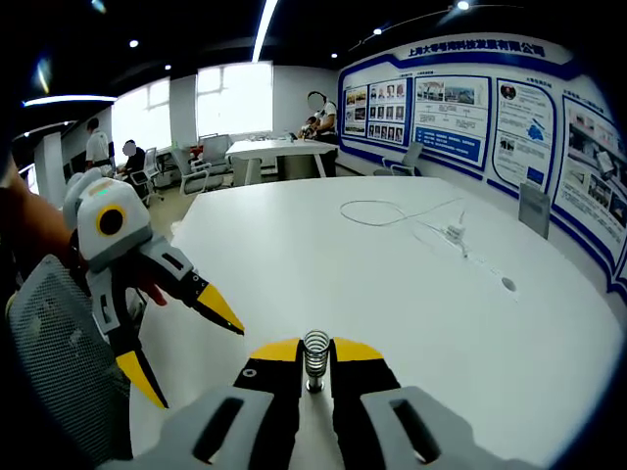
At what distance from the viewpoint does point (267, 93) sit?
334.7 centimetres

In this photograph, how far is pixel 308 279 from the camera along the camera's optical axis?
29.2cm

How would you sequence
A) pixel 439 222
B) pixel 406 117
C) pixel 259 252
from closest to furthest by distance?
1. pixel 259 252
2. pixel 439 222
3. pixel 406 117

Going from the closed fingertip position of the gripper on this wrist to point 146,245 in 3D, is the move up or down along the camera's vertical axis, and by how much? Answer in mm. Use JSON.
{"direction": "up", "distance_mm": 60}

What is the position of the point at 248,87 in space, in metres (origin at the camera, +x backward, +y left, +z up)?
(-3.155, 1.390, 3.156)

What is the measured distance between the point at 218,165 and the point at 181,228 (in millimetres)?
2685

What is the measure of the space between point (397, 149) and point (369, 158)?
2.506ft

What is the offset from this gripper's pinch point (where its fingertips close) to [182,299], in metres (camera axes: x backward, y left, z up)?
(-0.020, 0.119, 0.014)

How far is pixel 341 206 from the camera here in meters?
0.529

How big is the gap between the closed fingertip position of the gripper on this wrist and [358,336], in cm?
10.3

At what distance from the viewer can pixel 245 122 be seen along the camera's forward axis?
352.6 centimetres

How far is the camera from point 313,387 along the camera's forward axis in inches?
5.95

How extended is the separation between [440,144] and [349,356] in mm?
2646

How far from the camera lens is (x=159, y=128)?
290.8cm

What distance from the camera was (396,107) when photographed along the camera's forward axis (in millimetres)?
2388

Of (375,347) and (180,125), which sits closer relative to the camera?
(375,347)

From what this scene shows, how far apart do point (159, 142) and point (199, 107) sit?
1.147 metres

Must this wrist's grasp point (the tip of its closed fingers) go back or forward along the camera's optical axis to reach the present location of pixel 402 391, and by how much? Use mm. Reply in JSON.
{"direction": "back", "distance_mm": 74}

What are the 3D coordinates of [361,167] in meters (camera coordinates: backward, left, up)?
(-3.752, -0.850, 1.452)

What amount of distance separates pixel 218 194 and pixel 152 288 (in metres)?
0.525

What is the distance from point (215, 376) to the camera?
0.157 meters

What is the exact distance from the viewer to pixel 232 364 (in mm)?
173

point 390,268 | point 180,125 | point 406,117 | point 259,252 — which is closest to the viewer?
point 390,268

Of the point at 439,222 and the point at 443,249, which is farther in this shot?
the point at 439,222

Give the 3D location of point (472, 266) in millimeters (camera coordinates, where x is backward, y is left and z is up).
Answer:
(-313, -298, -45)

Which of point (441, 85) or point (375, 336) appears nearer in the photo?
point (375, 336)

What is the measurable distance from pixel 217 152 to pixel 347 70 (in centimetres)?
311.4
